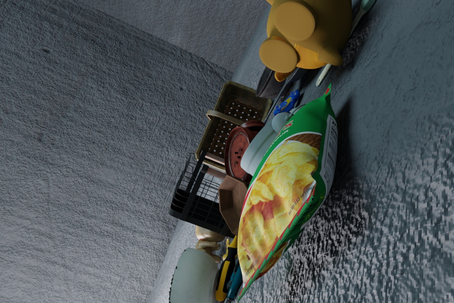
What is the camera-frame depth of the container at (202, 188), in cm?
92.4
